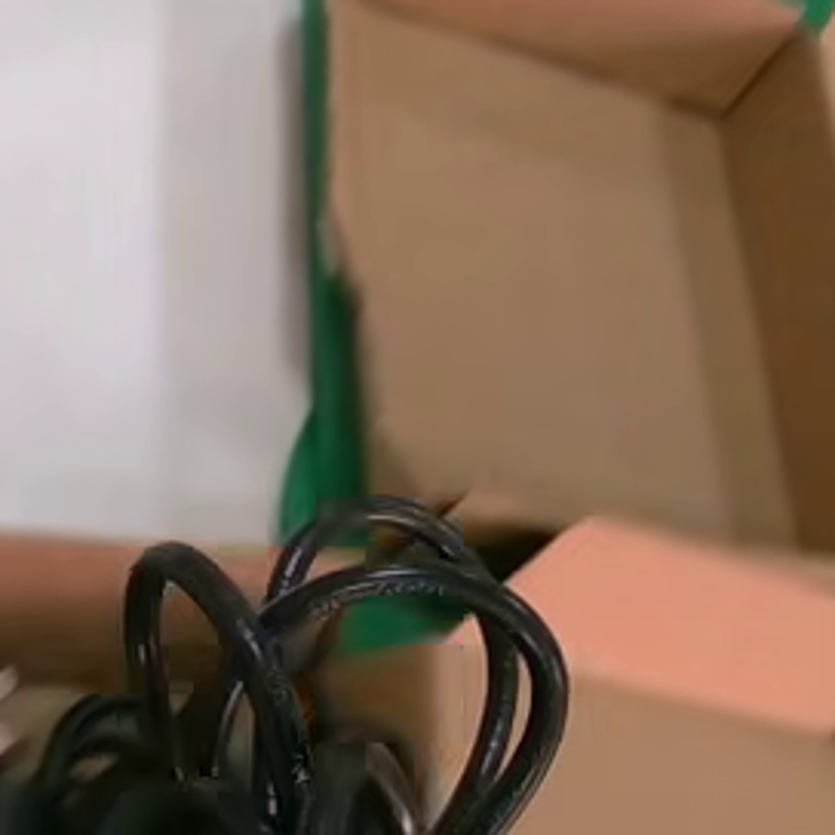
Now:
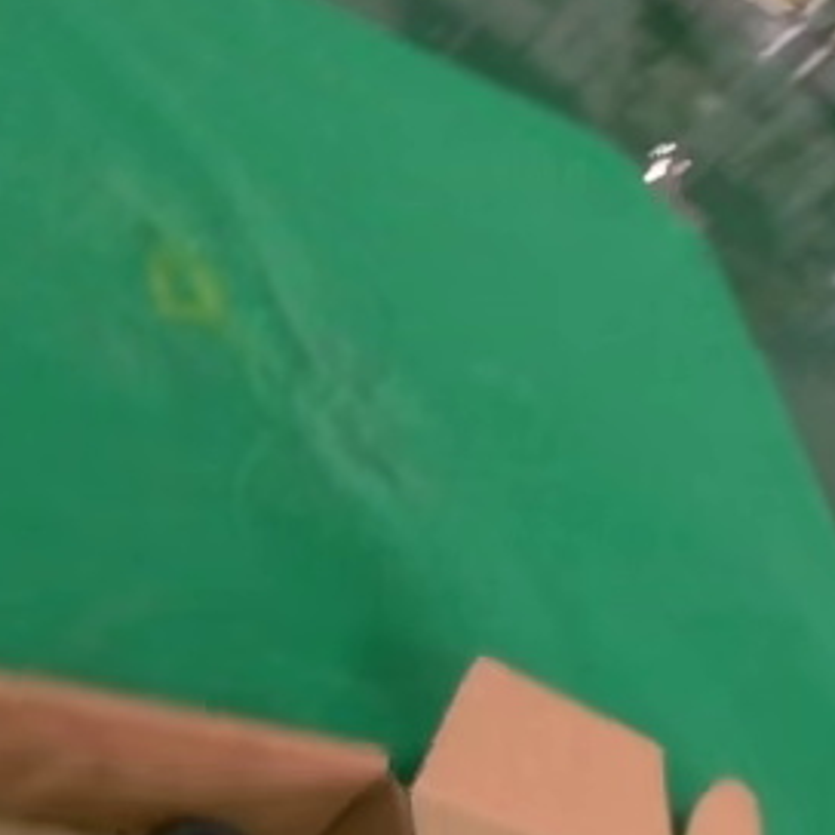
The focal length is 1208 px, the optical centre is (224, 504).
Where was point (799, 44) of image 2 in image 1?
out of view
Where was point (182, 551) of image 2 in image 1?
out of view
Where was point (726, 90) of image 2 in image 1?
out of view
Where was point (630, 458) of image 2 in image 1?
out of view
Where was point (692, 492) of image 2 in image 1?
out of view
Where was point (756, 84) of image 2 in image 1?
out of view
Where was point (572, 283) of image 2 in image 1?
out of view
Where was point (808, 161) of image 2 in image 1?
out of view
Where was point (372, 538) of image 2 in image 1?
out of view
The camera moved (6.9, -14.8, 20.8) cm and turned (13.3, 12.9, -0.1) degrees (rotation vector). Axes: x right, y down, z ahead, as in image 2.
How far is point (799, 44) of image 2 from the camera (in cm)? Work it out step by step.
Same point in image 1: out of view, so can't triangulate
Estimated depth ~ 444.8 cm
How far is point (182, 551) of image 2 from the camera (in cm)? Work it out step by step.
Same point in image 1: out of view, so can't triangulate
Estimated depth ~ 41.5 cm
